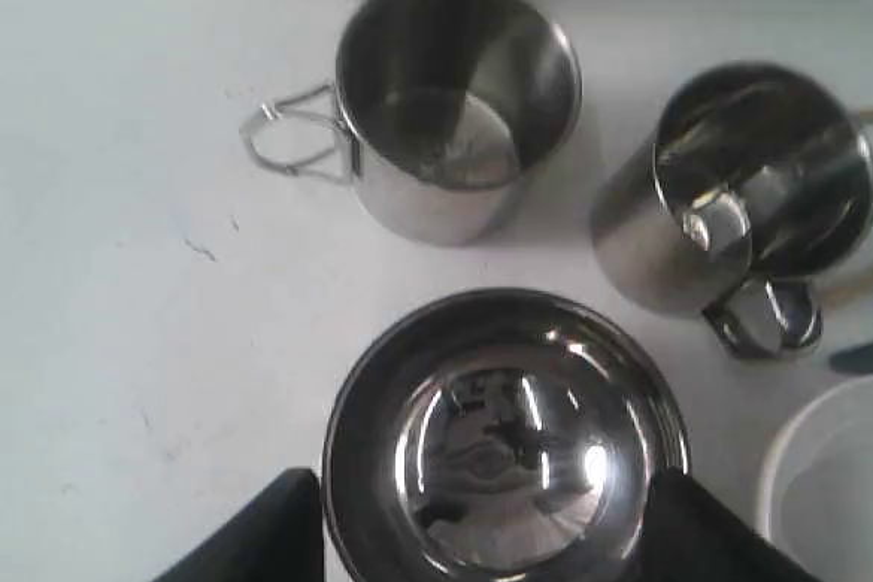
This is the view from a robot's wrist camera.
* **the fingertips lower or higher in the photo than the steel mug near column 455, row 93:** lower
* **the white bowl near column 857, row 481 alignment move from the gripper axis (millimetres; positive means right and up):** [161, -101]
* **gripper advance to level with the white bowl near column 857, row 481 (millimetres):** 172
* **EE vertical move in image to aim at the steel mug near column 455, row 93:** up
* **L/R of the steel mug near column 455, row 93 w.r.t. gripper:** left
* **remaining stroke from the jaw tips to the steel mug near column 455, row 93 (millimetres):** 245
